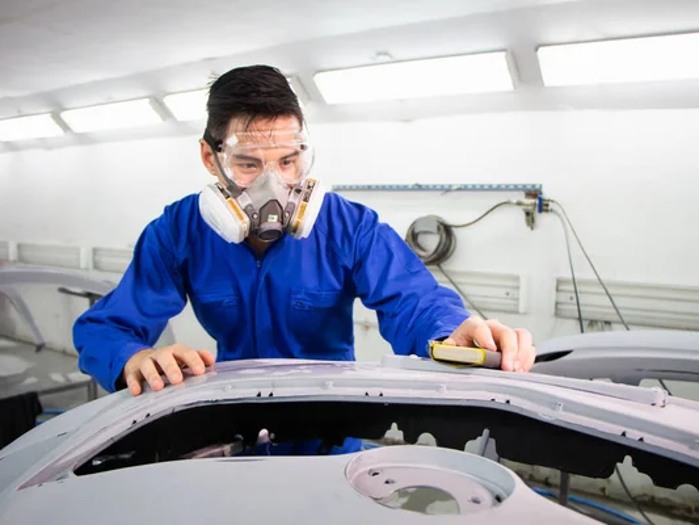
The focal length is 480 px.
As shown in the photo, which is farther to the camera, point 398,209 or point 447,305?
point 398,209

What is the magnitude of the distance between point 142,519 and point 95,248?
514 centimetres

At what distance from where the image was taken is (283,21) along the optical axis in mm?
2402

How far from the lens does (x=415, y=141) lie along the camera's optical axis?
10.2ft

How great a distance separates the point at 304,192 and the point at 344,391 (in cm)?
71

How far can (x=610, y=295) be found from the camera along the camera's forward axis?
105 inches

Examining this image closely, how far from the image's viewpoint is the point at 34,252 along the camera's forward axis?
5.95 meters

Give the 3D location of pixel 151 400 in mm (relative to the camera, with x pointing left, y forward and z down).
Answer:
(441, 1074, 309)

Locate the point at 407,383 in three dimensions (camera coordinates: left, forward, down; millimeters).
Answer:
(-131, 1077, 273)

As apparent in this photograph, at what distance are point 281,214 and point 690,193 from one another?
2.20m

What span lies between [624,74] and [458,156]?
98 cm

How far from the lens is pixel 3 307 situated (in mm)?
6692

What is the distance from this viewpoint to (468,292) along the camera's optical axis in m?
3.07

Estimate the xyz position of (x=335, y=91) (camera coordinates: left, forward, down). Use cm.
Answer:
(9, 313, -112)

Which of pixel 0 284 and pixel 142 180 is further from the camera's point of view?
pixel 142 180

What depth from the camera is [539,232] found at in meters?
2.82

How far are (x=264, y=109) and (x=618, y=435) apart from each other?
4.00ft

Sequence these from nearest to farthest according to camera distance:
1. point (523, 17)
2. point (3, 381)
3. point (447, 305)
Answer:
1. point (447, 305)
2. point (523, 17)
3. point (3, 381)

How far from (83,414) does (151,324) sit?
382 millimetres

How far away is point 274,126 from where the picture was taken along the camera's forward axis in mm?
1458

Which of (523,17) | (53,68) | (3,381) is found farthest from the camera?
(3,381)

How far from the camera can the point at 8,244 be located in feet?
20.3
